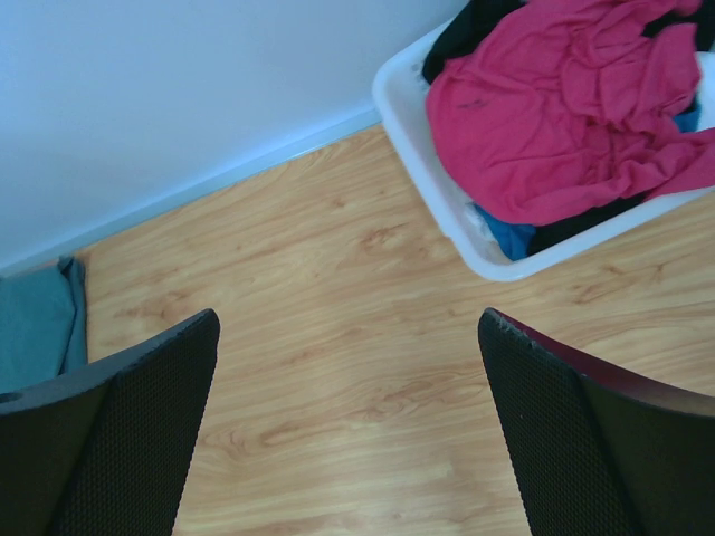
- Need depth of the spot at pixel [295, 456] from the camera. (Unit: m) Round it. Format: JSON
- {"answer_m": 0.48}
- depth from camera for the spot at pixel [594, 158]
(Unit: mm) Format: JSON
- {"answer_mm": 393}
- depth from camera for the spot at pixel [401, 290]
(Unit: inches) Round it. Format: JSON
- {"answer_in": 19}
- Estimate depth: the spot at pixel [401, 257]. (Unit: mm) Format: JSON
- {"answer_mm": 498}
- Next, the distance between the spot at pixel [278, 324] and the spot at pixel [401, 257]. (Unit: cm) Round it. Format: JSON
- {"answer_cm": 17}
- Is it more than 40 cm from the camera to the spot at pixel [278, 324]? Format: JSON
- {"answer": true}
